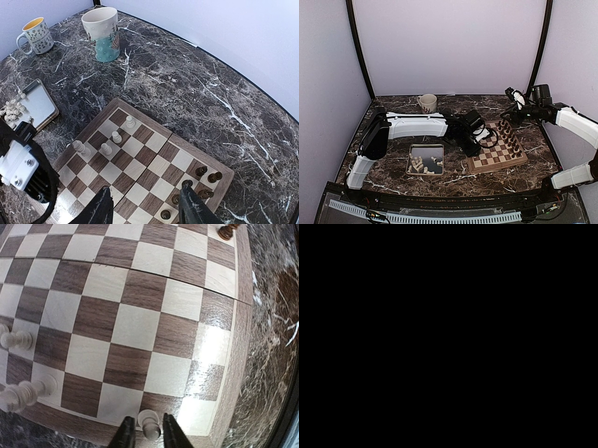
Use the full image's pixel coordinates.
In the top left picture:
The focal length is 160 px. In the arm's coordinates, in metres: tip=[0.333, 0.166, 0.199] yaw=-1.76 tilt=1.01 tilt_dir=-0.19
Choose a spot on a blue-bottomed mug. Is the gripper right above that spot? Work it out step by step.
Blue-bottomed mug: at (103, 32)
Going straight down, the gripper lands at: (145, 199)
Offset right in the image ≈ -0.102 m
Offset up in the image ≈ 0.339 m
Image right, in the arm's axes = (cos(yaw), sin(yaw)) = (cos(-1.76), sin(-1.76)) = (-0.188, -0.982)
Image up, in the arm's axes = (-sin(yaw), cos(yaw)) = (0.982, -0.188)
Move = offset right × image right + offset up × image up = -0.102 × (-0.188, -0.982) + 0.339 × (0.982, -0.188) = (0.352, 0.036) m
Goal = tip + move = (0.333, 0.166) + (0.352, 0.036) = (0.685, 0.202) m
Distance to move = √(0.352² + 0.036²) = 0.354 m
Lined up (within 0.02 m)? 0.354 ≥ 0.02, so no
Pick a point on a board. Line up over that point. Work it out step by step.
Board: at (154, 163)
Going straight down, the gripper lands at: (145, 199)
Offset right in the image ≈ 0.015 m
Offset up in the image ≈ 0.062 m
Image right, in the arm's axes = (cos(yaw), sin(yaw)) = (cos(-1.76), sin(-1.76)) = (-0.188, -0.982)
Image up, in the arm's axes = (-sin(yaw), cos(yaw)) = (0.982, -0.188)
Move = offset right × image right + offset up × image up = 0.015 × (-0.188, -0.982) + 0.062 × (0.982, -0.188) = (0.058, -0.026) m
Goal = tip + move = (0.333, 0.166) + (0.058, -0.026) = (0.391, 0.140) m
Distance to move = √(0.058² + (-0.026)²) = 0.064 m
Lined up to begin with (within 0.02 m)? 0.064 ≥ 0.02, so no
